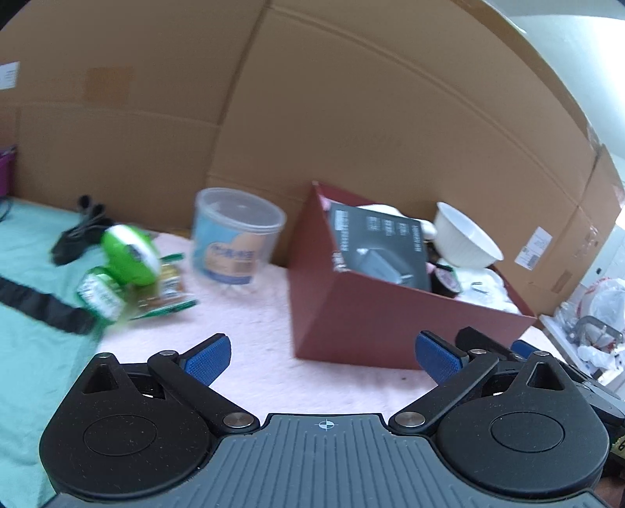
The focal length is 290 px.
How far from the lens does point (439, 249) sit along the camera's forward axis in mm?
359

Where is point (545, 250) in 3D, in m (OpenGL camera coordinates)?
(0.481, 0.033, -0.499)

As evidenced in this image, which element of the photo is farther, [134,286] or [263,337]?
[263,337]

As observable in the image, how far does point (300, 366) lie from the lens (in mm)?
254

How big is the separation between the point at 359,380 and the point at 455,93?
365mm

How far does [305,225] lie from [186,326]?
173mm

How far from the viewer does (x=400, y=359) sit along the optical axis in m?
0.282

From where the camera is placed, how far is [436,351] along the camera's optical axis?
0.115 meters

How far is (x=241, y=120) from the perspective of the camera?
0.295 m

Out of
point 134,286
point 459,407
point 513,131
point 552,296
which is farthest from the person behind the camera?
point 552,296

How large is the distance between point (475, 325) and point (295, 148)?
0.924ft

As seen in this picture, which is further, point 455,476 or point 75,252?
point 75,252

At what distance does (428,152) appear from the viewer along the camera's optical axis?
0.349 meters

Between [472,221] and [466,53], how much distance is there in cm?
25.2

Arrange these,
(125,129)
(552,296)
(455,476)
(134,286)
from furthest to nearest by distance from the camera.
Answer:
(552,296) > (125,129) > (134,286) > (455,476)

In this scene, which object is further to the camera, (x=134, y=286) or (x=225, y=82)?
(x=225, y=82)

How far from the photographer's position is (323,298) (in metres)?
0.223

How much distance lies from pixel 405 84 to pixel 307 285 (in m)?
0.265

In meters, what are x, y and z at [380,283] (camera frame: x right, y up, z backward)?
(0.042, -0.013, -0.214)

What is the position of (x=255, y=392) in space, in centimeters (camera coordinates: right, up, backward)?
(-5.4, -10.1, -21.2)

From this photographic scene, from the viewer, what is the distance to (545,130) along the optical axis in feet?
1.132

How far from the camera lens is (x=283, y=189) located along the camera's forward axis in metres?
0.352

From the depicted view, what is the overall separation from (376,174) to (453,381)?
322 mm
